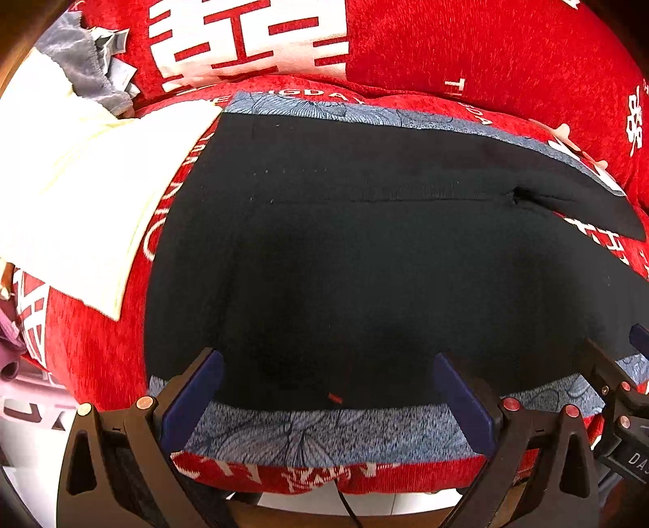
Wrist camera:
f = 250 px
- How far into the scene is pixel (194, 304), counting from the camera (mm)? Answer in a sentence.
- Looking through the camera, pixel (194, 304) is about 146 mm away.
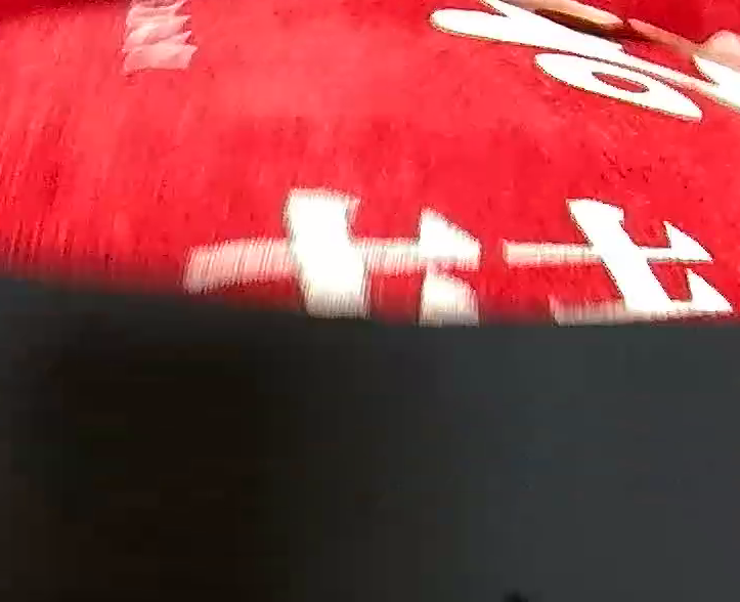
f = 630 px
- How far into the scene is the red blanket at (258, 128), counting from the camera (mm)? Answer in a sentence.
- Looking through the camera, the red blanket at (258, 128) is about 237 mm away.
